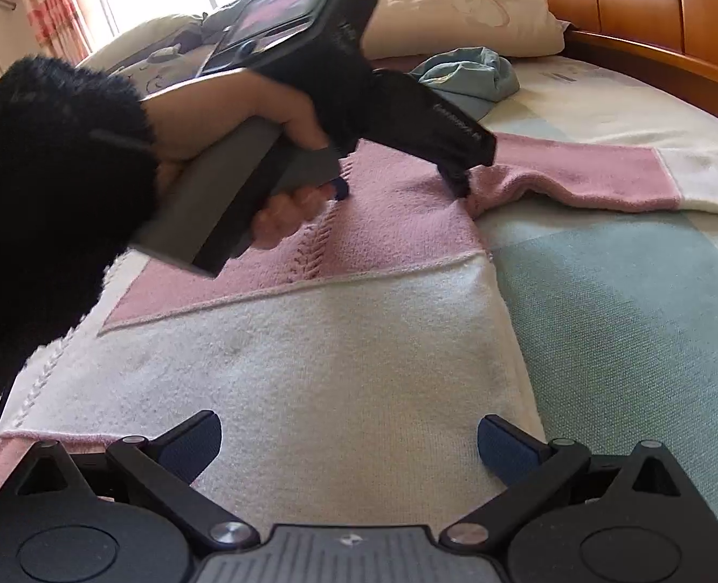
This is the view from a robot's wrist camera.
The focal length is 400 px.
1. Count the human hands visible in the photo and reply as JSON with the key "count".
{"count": 1}
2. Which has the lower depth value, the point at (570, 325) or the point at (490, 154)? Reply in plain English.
Of the point at (490, 154) and the point at (570, 325), the one nearer the lens is the point at (570, 325).
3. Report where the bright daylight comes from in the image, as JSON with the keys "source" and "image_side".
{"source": "window", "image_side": "upper left"}
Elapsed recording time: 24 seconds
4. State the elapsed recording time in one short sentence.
The elapsed recording time is 24 seconds.
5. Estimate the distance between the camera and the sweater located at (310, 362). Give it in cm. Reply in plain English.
Relative to the camera, the sweater located at (310, 362) sits at a depth of 19.0 centimetres.
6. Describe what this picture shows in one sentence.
A person in a fuzzy black sleeve uses a dark handheld gripper on a pink and white knit garment spread on a bed, with another gripper's jaws visible at the bottom edge.
